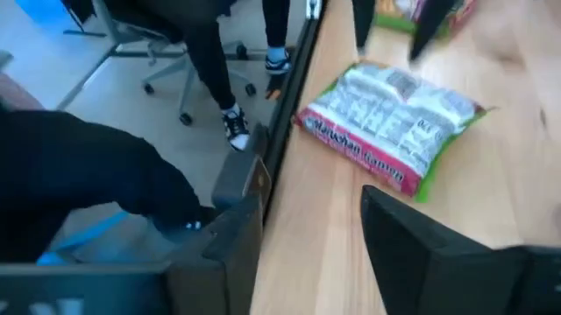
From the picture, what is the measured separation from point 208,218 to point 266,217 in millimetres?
879

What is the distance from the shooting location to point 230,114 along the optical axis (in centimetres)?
126.6

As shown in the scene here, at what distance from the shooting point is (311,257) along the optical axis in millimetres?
222

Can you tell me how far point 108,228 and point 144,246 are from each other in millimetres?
197

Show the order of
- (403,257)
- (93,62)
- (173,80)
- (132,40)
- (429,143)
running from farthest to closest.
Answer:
(93,62)
(173,80)
(132,40)
(429,143)
(403,257)

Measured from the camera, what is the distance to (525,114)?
0.27 m

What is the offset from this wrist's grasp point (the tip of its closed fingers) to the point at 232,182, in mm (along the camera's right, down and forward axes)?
(-44, -1, 96)

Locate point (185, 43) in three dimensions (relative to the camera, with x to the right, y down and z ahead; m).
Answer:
(-0.340, -0.417, 1.023)

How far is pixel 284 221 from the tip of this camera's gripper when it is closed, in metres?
0.14

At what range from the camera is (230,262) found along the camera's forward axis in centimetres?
6.2

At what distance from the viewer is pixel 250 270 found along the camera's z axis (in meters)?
0.08

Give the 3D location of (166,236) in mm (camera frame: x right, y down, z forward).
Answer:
(-430, 302, 1082)

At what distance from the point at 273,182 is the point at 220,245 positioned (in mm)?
204

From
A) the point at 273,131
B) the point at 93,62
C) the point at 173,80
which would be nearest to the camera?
the point at 273,131

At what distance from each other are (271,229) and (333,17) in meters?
0.34

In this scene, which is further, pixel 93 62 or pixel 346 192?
pixel 93 62

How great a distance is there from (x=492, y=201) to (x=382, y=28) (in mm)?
267

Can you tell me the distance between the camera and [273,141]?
0.29m

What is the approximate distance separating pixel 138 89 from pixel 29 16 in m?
1.75

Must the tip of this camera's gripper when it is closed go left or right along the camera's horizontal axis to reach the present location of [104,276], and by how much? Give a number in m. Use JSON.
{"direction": "left", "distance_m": 0.032}

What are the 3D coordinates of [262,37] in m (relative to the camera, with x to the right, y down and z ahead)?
(-0.100, -0.736, 1.719)

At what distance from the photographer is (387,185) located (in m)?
0.25

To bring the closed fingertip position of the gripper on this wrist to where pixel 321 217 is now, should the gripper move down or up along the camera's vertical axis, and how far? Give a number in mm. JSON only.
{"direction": "down", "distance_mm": 32}

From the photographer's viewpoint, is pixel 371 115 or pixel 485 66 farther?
pixel 485 66

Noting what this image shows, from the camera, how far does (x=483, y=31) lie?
1.150 ft

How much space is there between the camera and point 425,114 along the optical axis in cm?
24.2

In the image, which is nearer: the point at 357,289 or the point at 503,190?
the point at 357,289
